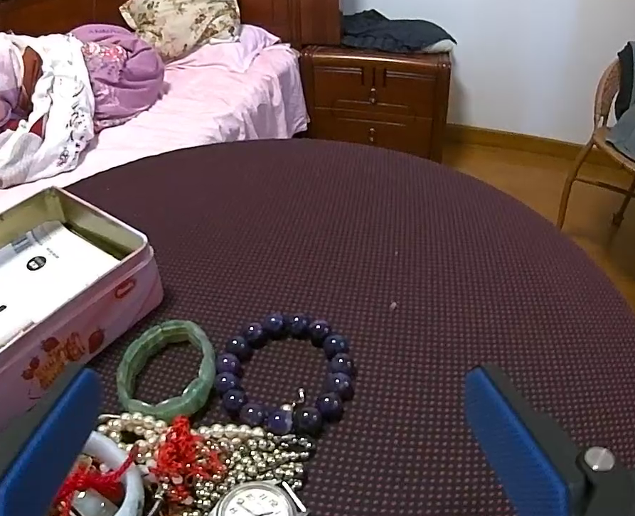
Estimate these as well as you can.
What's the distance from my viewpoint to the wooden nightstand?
57.4 inches
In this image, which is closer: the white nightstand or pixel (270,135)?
I don't see a white nightstand.
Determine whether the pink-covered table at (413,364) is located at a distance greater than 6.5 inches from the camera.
I can't find the pink-covered table in this picture.
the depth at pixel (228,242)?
13.2 inches
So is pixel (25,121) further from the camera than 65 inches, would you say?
no
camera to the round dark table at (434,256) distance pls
12.5 inches
